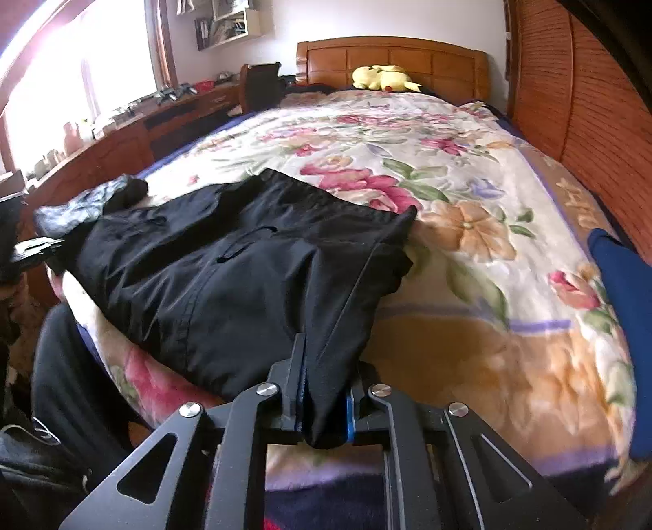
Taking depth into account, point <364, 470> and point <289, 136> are 86.4 cm apart.
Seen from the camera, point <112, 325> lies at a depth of 20.4 cm.
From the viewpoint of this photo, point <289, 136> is 73.9 cm away.
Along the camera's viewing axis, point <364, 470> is 14.1 cm out.
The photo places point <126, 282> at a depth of 20.5 cm.
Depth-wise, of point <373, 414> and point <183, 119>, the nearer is point <373, 414>.
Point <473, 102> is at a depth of 107.7 cm.
